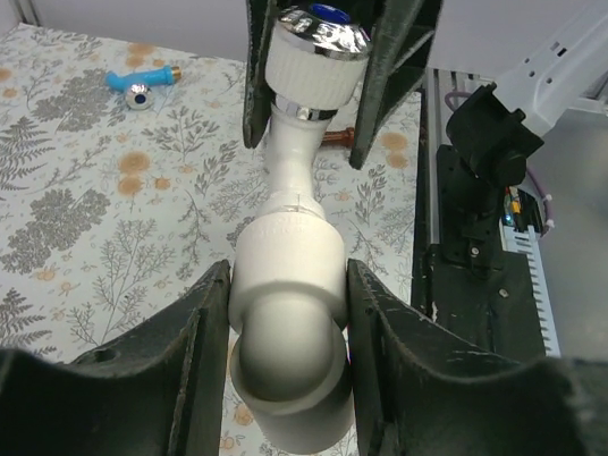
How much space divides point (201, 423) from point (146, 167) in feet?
1.70

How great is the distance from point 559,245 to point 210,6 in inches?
24.85

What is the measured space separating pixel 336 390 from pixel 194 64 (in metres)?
0.70

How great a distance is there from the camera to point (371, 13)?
0.670 feet

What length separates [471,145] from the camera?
0.46 meters

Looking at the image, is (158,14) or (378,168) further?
(158,14)

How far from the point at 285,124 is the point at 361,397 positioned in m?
0.10

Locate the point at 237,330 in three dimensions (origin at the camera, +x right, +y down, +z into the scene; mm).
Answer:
(-19, 30, 130)

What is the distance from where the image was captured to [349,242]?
0.52 meters

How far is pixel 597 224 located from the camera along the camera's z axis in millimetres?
561

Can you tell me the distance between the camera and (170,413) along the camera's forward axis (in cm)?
7.1

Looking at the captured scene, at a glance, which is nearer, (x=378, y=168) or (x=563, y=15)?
(x=378, y=168)

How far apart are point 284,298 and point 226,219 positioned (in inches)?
16.13

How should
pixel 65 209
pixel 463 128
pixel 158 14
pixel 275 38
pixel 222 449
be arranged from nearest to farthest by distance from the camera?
pixel 275 38, pixel 222 449, pixel 463 128, pixel 65 209, pixel 158 14

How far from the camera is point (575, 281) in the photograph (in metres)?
0.50

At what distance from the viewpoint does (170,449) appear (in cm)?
7.1

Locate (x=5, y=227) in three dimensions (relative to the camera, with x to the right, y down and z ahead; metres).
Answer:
(-0.335, -0.001, 0.488)

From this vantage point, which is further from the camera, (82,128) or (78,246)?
(82,128)

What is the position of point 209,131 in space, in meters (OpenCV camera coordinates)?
(-0.132, -0.136, 0.615)

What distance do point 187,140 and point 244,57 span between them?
261mm

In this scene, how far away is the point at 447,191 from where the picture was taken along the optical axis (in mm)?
553

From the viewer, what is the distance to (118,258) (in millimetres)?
476

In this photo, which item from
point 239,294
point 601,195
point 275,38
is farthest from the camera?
point 601,195
